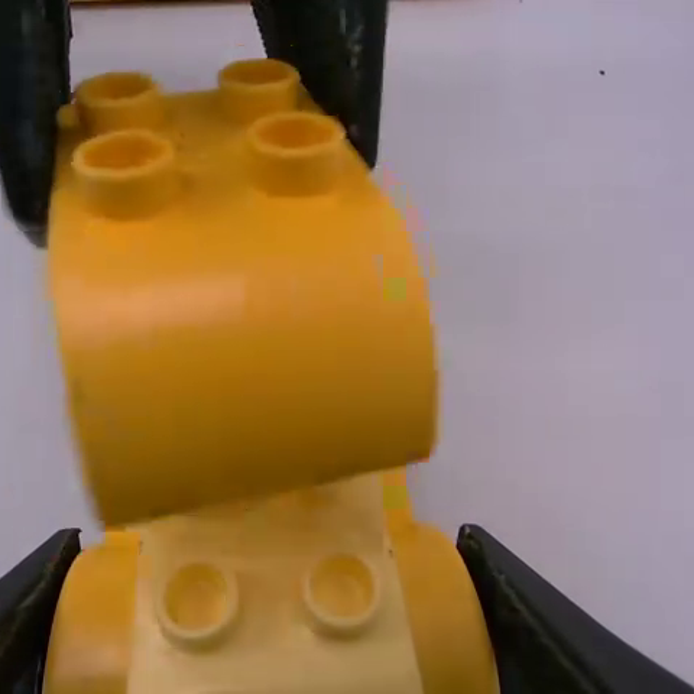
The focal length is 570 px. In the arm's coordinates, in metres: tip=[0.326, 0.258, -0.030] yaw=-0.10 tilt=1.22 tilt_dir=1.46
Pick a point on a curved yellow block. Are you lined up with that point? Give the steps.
Curved yellow block: pixel (240, 363)
Where the gripper would land, going straight down: (273, 561)
Offset right in the picture ≈ -0.004 m
Offset up in the picture ≈ -0.005 m (as if seen from straight overhead; perspective puts the point's pixel above the landing spot)
Picture right, in the arm's axes = (cos(yaw), sin(yaw)) = (cos(-0.10), sin(-0.10)) = (0.995, -0.100)
Picture up, in the arm's axes = (-sin(yaw), cos(yaw)) = (0.100, 0.995)
Move = offset right * picture right + offset up * picture up = -0.004 * (0.995, -0.100) + (-0.005) * (0.100, 0.995) = (-0.004, -0.005) m
Target = tip + move = (0.326, 0.258) + (-0.004, -0.005) = (0.322, 0.253) m
Length of the move = sqrt((-0.004)^2 + (-0.005)^2) = 0.006 m
Lined up (within 0.02 m)? 0.006 < 0.02, so yes
